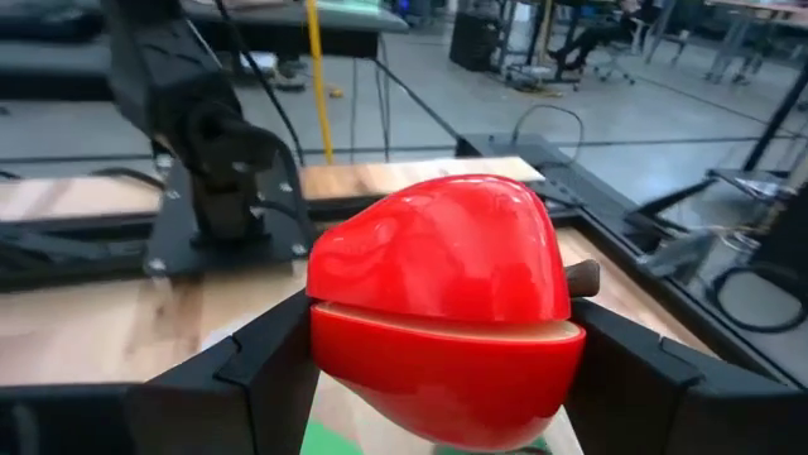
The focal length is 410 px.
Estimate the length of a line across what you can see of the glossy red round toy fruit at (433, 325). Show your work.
Physical size: about 5.5 cm
Edges: (316, 361), (565, 286)
Size in the image = sqrt((565 - 316)^2 + (361 - 286)^2) = 260 px
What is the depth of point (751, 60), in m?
4.388
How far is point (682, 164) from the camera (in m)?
2.740
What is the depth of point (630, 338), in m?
0.075
